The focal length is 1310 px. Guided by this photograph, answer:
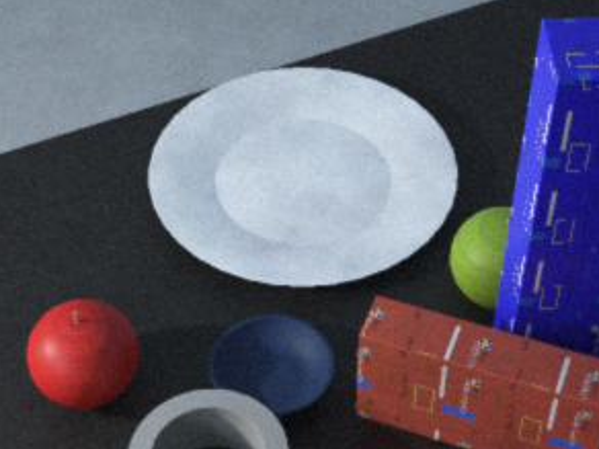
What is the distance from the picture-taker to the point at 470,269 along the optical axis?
3.188 feet

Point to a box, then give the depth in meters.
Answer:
(485, 388), 0.869 meters

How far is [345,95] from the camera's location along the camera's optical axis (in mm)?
1163

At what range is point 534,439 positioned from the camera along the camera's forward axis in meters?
0.89

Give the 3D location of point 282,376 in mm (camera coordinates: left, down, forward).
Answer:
(13, 112, 967)

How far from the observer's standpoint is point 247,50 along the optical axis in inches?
87.05

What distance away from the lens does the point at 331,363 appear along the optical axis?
95.2cm

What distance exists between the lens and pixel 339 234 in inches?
41.79

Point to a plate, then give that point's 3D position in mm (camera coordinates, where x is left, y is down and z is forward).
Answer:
[302,177], at (-3, -40, 1106)

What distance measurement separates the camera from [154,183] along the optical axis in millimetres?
1085

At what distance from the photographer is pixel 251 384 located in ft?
3.16

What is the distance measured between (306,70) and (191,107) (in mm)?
111

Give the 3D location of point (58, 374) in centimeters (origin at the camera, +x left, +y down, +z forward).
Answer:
(16.5, 10.3, 90.8)
